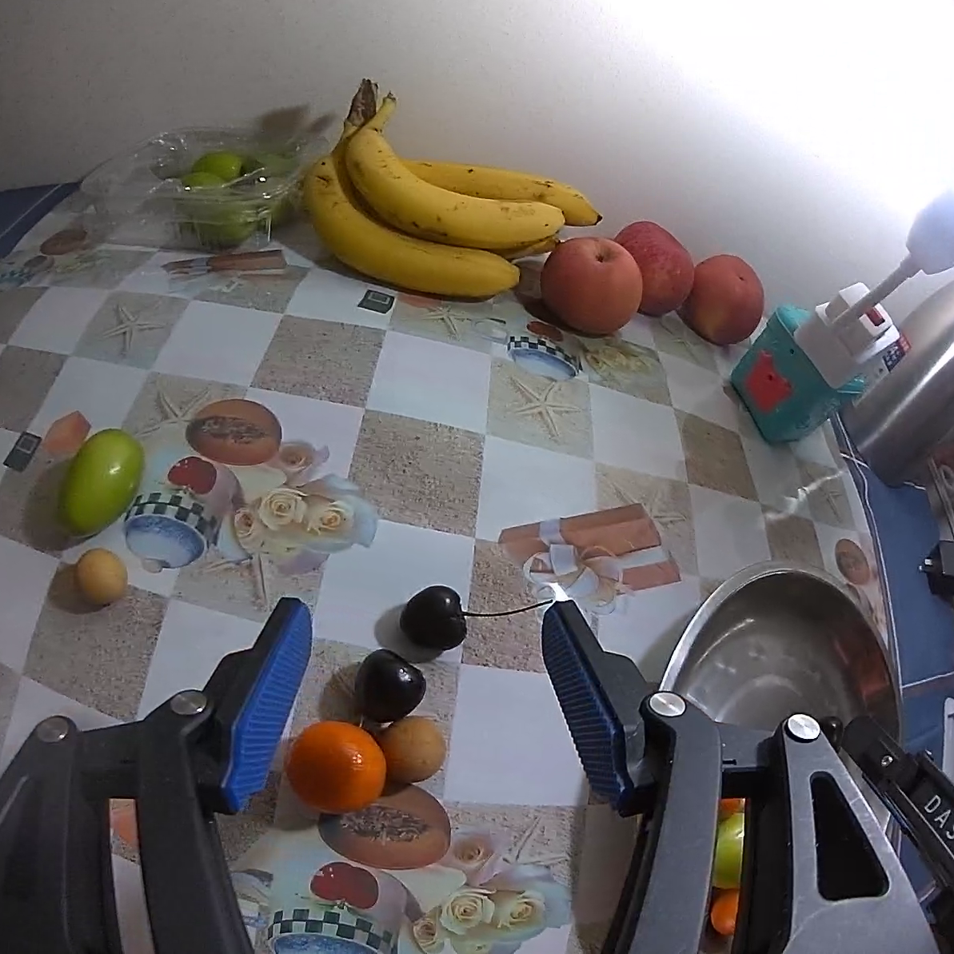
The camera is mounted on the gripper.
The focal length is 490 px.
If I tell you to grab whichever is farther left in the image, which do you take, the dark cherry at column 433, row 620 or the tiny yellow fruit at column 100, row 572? the tiny yellow fruit
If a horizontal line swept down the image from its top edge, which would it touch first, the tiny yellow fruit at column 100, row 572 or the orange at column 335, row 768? the tiny yellow fruit
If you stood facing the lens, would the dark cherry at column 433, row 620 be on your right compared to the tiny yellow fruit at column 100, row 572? no
